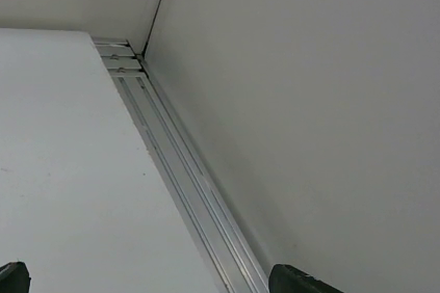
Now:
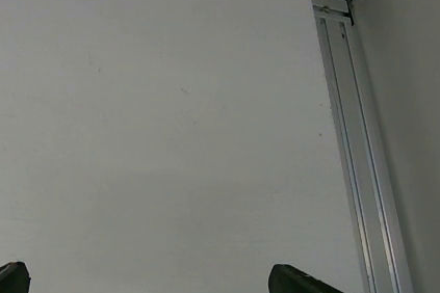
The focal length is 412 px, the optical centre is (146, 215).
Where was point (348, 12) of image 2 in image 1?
[142, 68]
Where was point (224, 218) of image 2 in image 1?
[73, 276]
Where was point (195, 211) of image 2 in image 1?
[42, 279]
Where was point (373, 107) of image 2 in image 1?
[188, 139]
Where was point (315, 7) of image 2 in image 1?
[111, 70]
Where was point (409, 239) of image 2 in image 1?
[252, 240]
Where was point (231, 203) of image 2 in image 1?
[77, 259]
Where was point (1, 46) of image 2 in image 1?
out of view
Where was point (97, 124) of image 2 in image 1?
out of view
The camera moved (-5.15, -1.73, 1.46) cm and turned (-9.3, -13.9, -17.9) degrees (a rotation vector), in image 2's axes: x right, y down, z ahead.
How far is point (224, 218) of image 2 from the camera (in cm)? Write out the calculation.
In image 1: (73, 276)
Lens distortion: small
With the camera's turn undone = (73, 276) rotated by (9.3, 13.9, 17.9) degrees = (168, 200)
Parallax in x = 168 - 224 = -56 px
Pixels from centre = 168 - 146 = 22 px
Depth = (focal length * move right - pixels from centre * move ahead) / parallax = (412 * (-5.15) - 22 * 1.46) / (-56) = (-2121.8 - 32.12) / (-56) = -2153.92 / (-56) = 38.5 cm
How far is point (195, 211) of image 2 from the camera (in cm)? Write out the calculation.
In image 1: (42, 279)
Lens distortion: small
With the camera's turn undone = (42, 279) rotated by (9.3, 13.9, 17.9) degrees = (139, 193)
Parallax in x = 139 - 195 = -56 px
Pixels from centre = 139 - 146 = -7 px
Depth = (focal length * move right - pixels from centre * move ahead) / parallax = (412 * (-5.15) - (-7) * 1.46) / (-56) = (-2121.8 - (-10.22)) / (-56) = -2111.58 / (-56) = 37.7 cm
